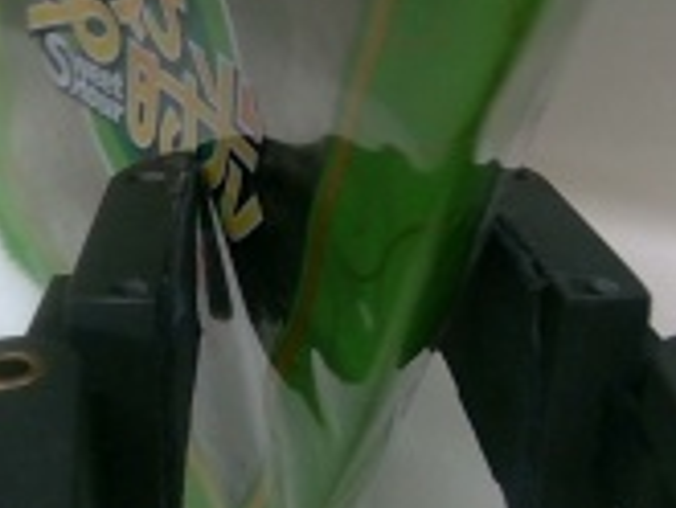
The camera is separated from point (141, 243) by 0.08m.
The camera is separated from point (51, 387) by 0.07m.
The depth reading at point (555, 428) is 0.08m.
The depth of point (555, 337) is 0.08m.
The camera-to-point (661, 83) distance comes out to 0.14m.
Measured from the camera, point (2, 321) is 0.17m away.
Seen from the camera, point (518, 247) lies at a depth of 0.08m.
